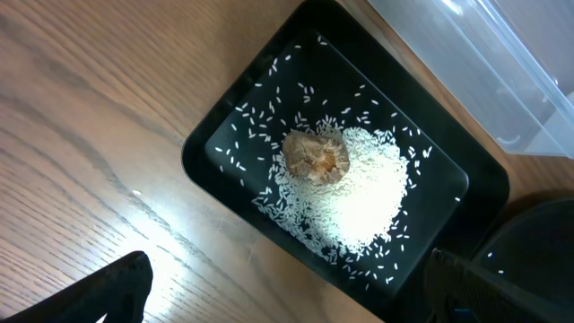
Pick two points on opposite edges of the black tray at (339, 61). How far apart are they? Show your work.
True span ≈ 29.0 cm
Edge pixels: (242, 74), (469, 255)
Span in the image = √((469 - 242)² + (255 - 74)²) = 290 px
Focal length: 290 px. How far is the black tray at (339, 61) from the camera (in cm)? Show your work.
Depth = focal length × true span / span in the image = 290 × 29.0 / 290 = 29.0 cm
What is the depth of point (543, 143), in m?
0.28
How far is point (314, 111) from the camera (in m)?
0.28
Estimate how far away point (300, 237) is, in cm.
28.1
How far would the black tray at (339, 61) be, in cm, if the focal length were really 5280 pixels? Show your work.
Depth = focal length × true span / span in the image = 5280 × 29.0 / 290 = 528.0 cm
